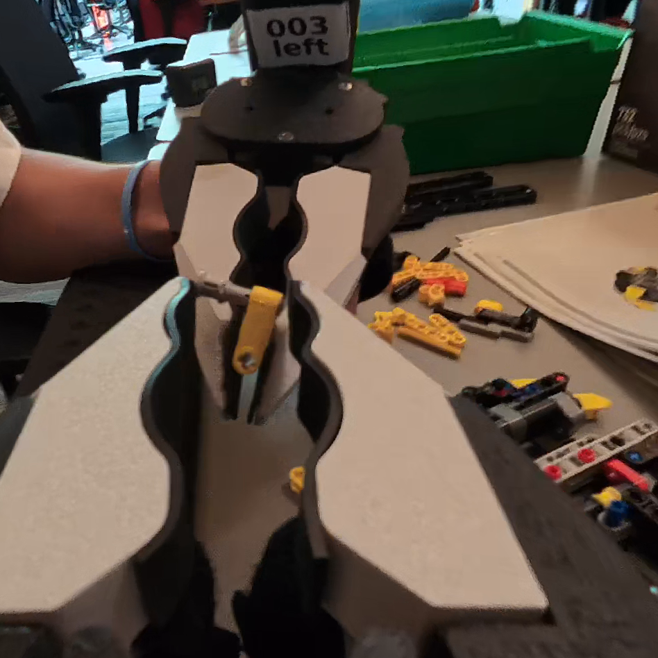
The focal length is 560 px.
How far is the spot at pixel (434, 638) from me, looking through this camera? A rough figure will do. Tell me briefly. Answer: It's about 6 cm away.
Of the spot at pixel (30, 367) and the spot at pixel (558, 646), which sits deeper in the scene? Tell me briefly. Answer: The spot at pixel (30, 367) is deeper.
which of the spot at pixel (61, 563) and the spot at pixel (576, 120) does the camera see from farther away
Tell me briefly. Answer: I think the spot at pixel (576, 120).
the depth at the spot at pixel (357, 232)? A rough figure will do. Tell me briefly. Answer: 19 cm.
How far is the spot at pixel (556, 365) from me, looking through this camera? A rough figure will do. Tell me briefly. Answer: I'd say 31 cm.
